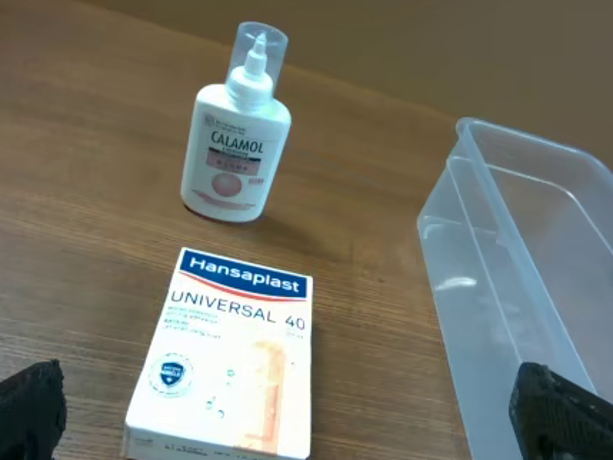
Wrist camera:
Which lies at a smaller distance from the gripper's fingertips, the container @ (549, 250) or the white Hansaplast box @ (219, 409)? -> The white Hansaplast box.
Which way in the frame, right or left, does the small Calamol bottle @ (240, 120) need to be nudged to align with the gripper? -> Right.
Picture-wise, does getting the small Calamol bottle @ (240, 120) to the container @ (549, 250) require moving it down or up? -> Down.
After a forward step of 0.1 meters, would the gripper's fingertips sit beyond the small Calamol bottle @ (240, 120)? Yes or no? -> No.
